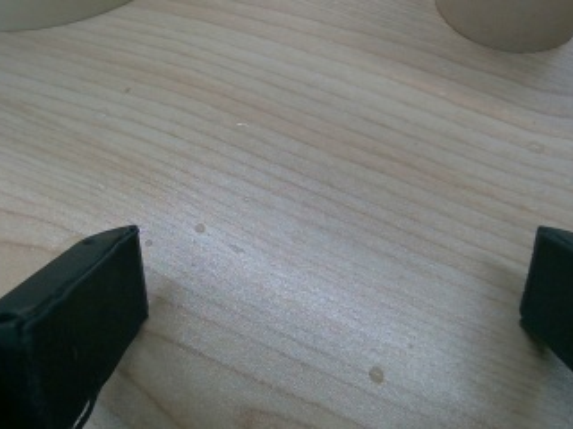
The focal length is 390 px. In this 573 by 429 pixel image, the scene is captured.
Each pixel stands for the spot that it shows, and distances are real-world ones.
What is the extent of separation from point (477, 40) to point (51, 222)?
0.499 ft

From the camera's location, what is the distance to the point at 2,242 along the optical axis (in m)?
0.110

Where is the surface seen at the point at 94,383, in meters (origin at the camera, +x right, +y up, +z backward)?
(-0.033, -0.029, -0.068)

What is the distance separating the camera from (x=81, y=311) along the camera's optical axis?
0.210ft

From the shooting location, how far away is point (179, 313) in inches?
3.90

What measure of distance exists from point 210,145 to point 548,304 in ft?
0.319

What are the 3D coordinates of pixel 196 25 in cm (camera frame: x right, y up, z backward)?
(-3.4, 7.1, -14.6)

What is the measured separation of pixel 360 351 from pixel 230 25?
122mm

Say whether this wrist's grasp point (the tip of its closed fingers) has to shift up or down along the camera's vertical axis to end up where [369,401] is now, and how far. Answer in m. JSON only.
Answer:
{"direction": "down", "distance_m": 0.037}

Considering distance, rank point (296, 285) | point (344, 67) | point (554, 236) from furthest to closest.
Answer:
point (344, 67) > point (296, 285) > point (554, 236)

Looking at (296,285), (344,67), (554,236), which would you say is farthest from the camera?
(344,67)

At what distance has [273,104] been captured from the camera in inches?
5.03

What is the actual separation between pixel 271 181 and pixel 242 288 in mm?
33

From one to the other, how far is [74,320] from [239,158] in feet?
0.227

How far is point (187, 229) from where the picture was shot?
0.359 feet

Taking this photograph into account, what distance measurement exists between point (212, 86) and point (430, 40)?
0.263ft

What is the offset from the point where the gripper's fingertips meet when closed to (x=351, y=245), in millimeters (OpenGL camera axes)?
(6, -2, 7)

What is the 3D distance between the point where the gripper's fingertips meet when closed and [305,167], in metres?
0.022

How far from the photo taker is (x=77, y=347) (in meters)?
0.063

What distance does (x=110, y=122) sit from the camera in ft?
0.416

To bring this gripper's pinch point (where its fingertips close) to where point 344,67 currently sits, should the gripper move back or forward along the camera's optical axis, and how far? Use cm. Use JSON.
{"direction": "forward", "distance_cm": 2.2}

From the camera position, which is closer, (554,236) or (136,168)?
(554,236)

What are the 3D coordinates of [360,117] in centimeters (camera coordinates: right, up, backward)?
(2.4, 3.1, -12.4)

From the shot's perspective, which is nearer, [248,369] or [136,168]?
[248,369]

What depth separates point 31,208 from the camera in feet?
0.374

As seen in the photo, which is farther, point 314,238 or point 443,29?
point 443,29

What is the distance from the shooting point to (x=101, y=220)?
0.366ft
